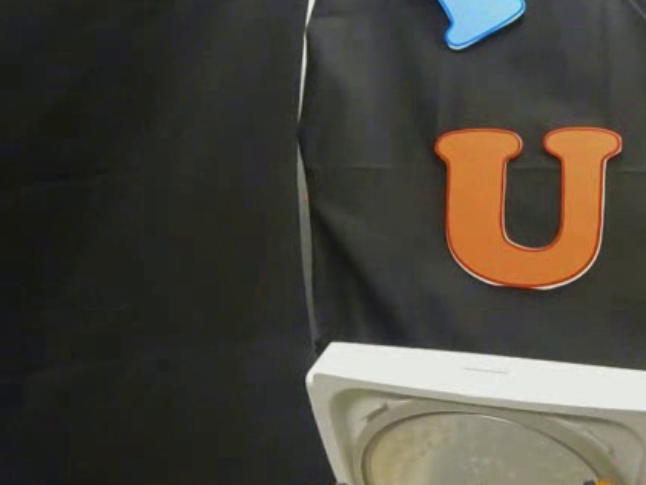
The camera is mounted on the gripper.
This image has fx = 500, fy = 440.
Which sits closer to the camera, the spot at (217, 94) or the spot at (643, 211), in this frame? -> the spot at (643, 211)
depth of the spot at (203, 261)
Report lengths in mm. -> approximately 852 millimetres
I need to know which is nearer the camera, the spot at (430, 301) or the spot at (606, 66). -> the spot at (606, 66)
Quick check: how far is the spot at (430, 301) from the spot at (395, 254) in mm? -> approximately 117 millimetres
